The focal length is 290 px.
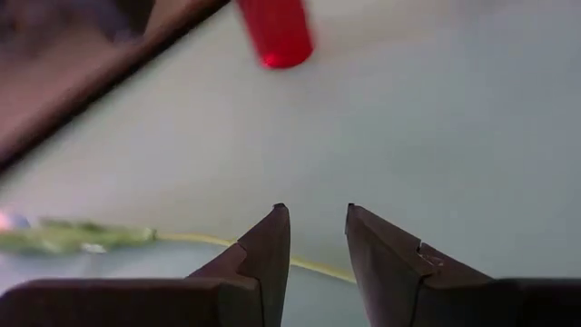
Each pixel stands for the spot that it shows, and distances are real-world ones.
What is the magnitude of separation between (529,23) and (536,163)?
4.63 inches

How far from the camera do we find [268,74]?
9.55 inches

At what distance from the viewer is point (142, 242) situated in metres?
0.192

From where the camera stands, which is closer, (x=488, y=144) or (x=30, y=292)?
(x=30, y=292)

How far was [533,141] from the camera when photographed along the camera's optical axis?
0.169 metres

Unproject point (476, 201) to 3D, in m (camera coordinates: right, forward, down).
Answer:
(0.100, 0.160, 0.019)

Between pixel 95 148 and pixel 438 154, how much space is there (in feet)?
0.860

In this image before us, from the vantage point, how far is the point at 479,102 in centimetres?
18.9

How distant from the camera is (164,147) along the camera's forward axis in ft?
0.748

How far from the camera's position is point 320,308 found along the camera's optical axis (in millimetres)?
152

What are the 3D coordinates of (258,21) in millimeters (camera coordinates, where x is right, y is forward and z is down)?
(-25, 207, -103)

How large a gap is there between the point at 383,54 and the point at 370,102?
0.154ft

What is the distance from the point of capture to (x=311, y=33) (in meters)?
0.235

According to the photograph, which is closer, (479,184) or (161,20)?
(479,184)

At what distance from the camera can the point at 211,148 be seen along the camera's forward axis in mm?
217

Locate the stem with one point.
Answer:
(227, 241)

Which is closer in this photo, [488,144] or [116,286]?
[116,286]

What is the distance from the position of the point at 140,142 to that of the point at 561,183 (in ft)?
0.918
